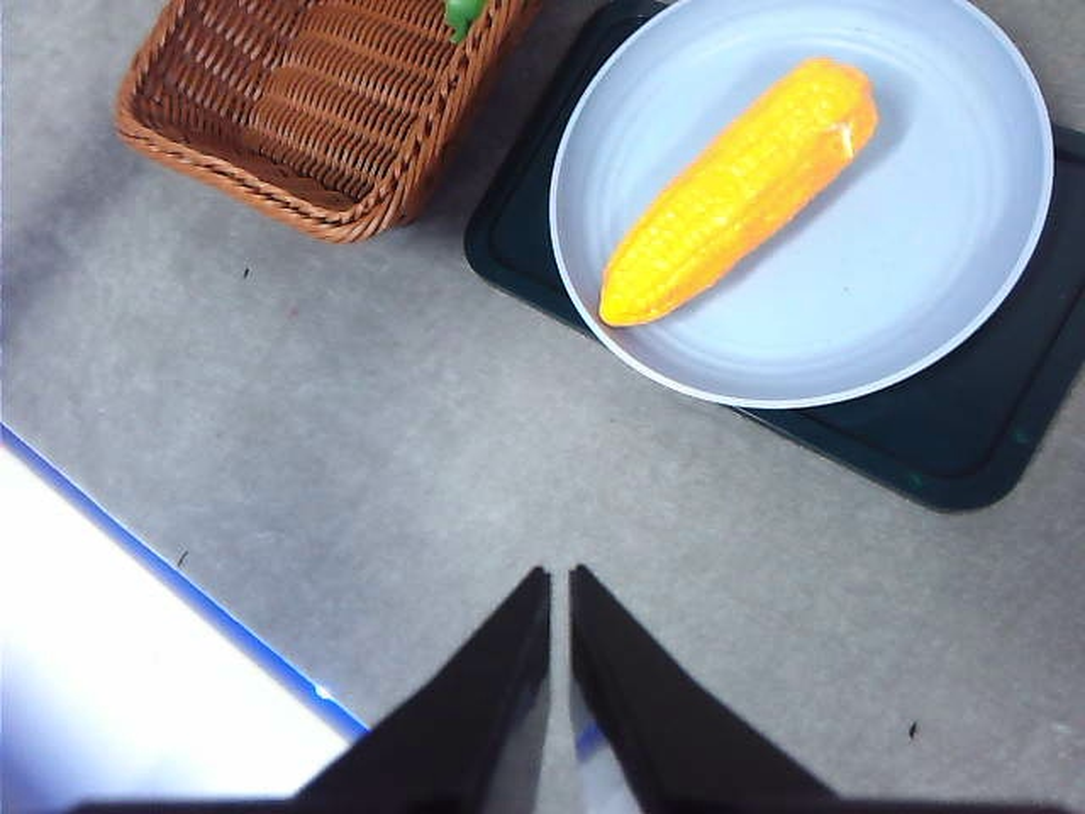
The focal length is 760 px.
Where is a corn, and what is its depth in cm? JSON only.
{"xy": [811, 122], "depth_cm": 29.7}
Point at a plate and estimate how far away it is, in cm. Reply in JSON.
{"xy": [887, 272], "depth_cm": 32.1}
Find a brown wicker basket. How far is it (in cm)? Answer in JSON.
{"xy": [322, 111], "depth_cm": 41.8}
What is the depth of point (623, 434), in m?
0.345
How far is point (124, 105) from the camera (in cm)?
39.6
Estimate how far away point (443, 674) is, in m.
0.086
